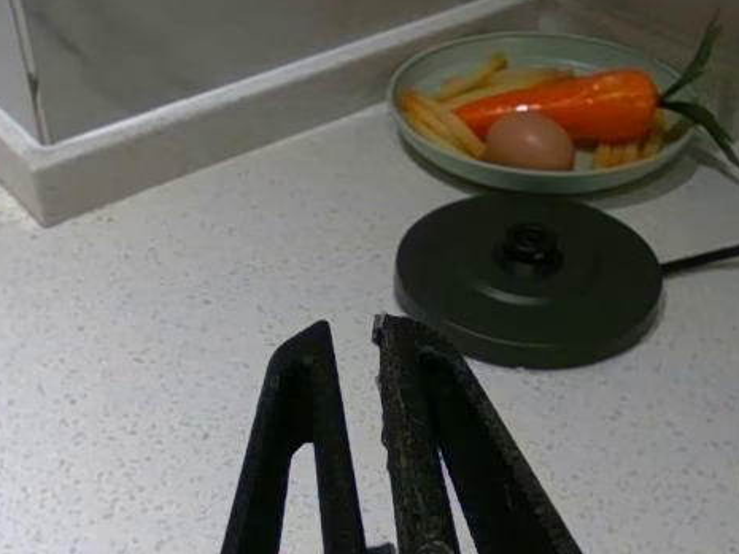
1. what is distance of the counter near [65, 362] to the camera
Roughly is fine.
Roughly 53cm.
2. Could you check which is nearer to the camera, point [523, 289] or point [599, 54]?
Point [523, 289].
3. Give me the depth of point [677, 335]. Roughly is fine.
Roughly 54cm.
4. Out of point [282, 165] and point [717, 405], which is closer in?
Point [717, 405].
5. what is distance of point [412, 226] to the camera
Roughly is fine.
Roughly 60cm.
6. How far does point [523, 289] sit from the counter near [65, 362]? Roughly is fine.
Roughly 24cm.
7. please estimate depth for point [458, 319]
Roughly is fine.
Roughly 53cm.
8. I'm wondering how far point [458, 319] is from point [599, 54]. Roughly is fine.
Roughly 32cm.
